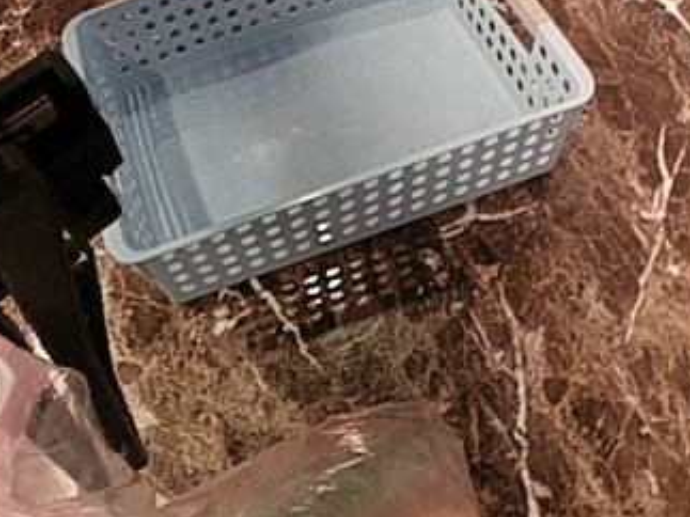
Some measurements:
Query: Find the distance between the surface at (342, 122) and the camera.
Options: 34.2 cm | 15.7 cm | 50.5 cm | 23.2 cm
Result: 50.5 cm
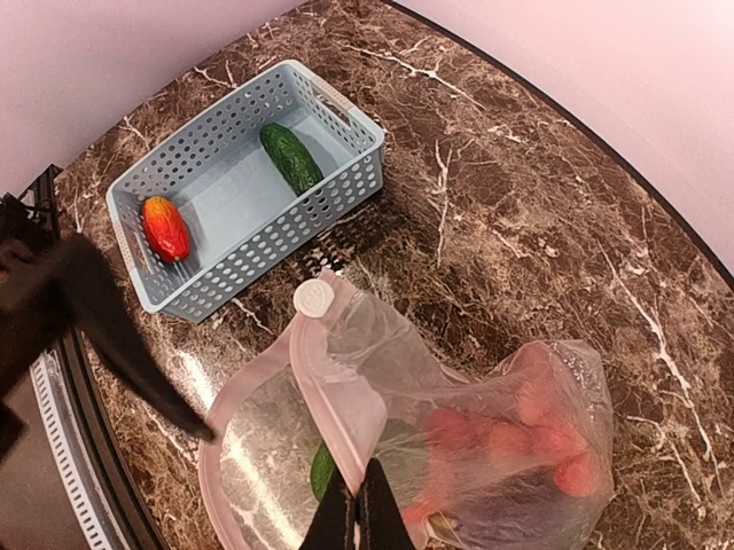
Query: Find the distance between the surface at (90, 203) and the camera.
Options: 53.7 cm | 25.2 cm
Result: 53.7 cm
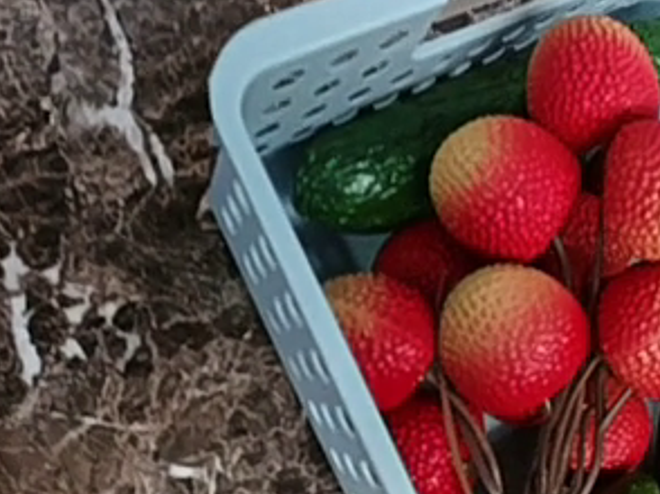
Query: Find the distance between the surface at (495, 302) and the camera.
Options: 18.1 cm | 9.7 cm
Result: 18.1 cm
